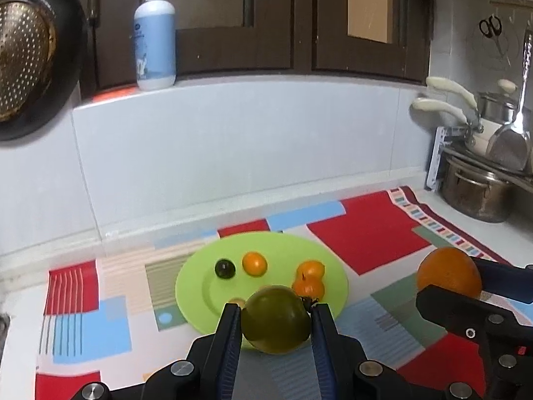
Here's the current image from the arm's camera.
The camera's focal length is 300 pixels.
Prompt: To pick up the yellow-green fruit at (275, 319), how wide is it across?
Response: ~2.7 cm

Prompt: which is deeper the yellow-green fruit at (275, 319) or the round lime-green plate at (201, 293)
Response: The round lime-green plate

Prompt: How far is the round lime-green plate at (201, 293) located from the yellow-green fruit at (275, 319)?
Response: ~27.4 cm

